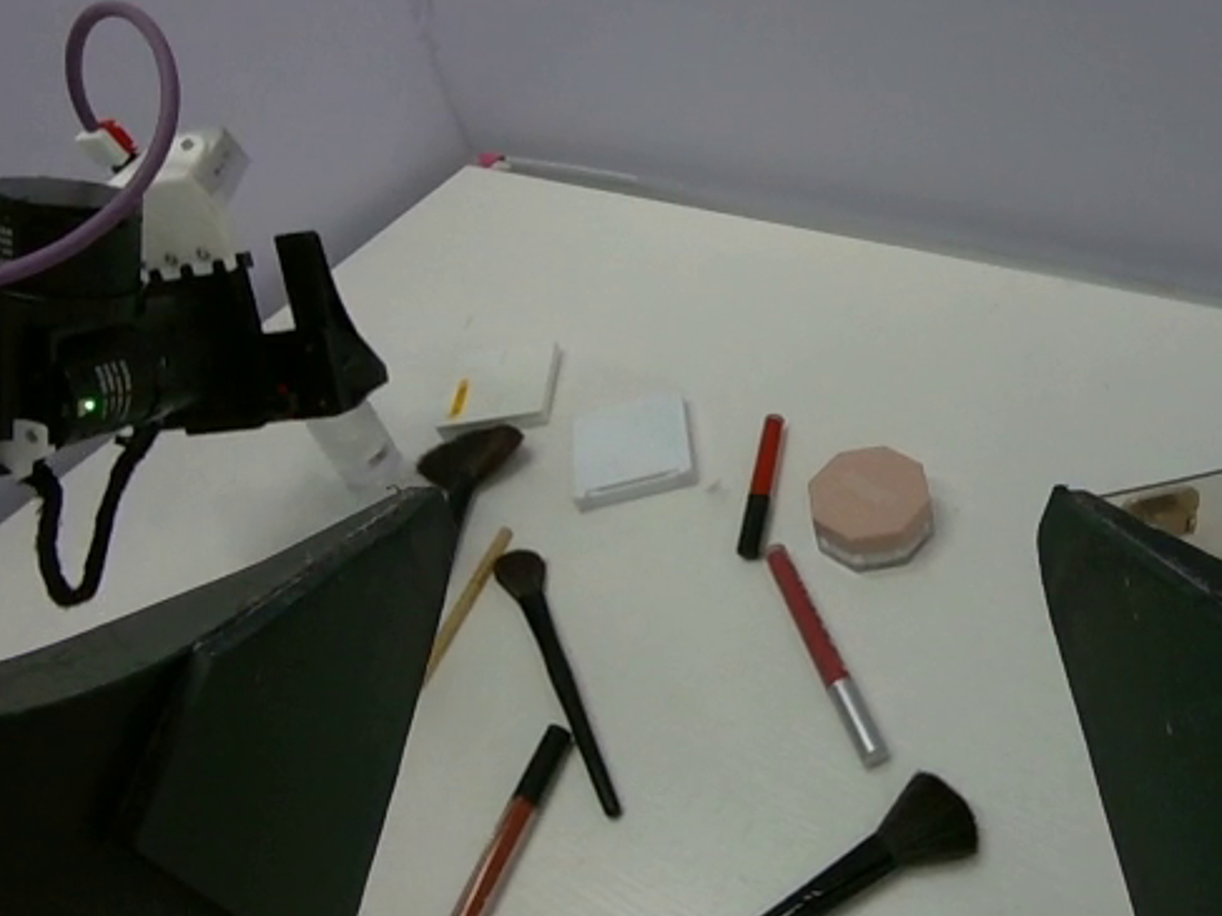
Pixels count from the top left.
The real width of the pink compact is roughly 6 centimetres.
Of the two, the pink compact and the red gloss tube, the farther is the pink compact.
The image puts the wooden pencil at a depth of 56 centimetres.
